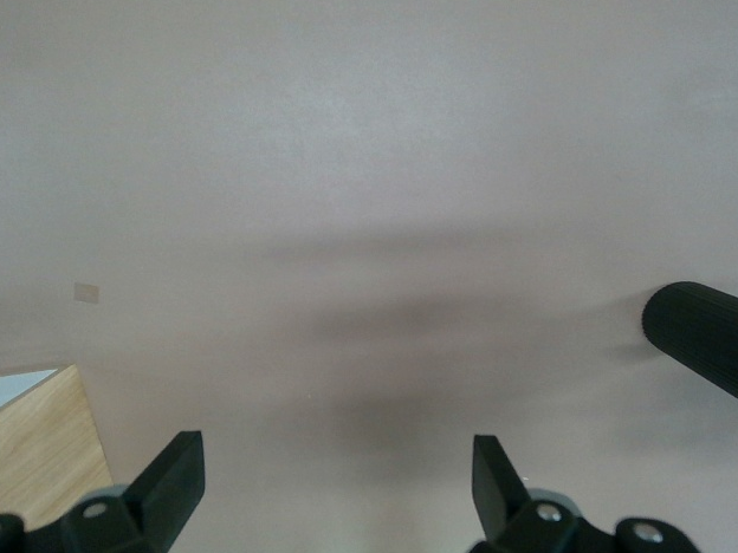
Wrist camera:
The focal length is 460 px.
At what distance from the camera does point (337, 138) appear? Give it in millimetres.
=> about 525 mm
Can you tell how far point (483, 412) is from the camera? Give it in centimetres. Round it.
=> about 61 cm
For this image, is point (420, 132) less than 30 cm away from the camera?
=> no
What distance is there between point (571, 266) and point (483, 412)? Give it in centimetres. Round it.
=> about 22 cm
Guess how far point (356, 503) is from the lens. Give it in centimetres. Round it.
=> about 64 cm
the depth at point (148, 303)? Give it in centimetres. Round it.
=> about 57 cm
